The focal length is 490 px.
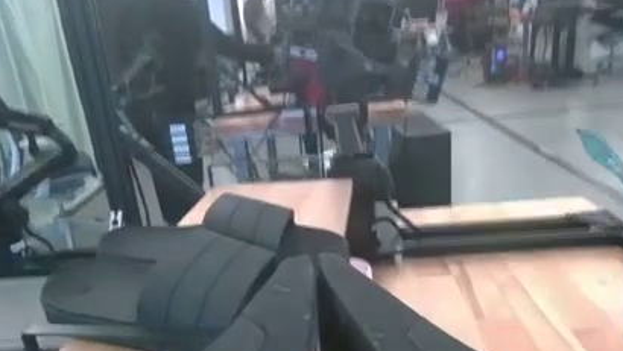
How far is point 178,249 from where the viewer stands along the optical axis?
1.193ft

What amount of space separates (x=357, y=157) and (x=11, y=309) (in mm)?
2462

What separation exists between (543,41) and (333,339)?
522.1 cm

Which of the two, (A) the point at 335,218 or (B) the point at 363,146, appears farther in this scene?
(B) the point at 363,146

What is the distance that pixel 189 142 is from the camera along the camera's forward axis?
7.170 feet

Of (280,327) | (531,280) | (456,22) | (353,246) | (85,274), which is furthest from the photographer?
(456,22)

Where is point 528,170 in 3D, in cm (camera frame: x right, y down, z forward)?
(131.4, -2.2, 314.0)

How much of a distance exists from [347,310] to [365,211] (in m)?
0.735

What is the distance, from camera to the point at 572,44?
185.63 inches

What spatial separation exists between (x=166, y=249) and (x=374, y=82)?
347 millimetres

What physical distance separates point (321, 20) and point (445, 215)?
44.9 centimetres

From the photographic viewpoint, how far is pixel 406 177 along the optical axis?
284.2cm

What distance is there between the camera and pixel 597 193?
2827 mm

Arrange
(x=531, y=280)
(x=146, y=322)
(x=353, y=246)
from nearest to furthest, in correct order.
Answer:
(x=146, y=322) → (x=531, y=280) → (x=353, y=246)

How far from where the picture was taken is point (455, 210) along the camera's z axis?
935 mm

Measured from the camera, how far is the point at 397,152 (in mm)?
2816

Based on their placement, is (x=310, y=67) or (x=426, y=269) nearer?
(x=310, y=67)

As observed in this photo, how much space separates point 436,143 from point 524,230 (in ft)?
6.788

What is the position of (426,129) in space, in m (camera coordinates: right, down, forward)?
(0.654, -0.260, 2.941)

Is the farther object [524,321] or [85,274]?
[524,321]

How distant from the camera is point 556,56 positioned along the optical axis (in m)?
4.744

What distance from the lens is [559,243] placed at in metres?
0.762

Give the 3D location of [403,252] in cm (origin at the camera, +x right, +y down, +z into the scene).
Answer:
(14.0, 12.1, 77.0)
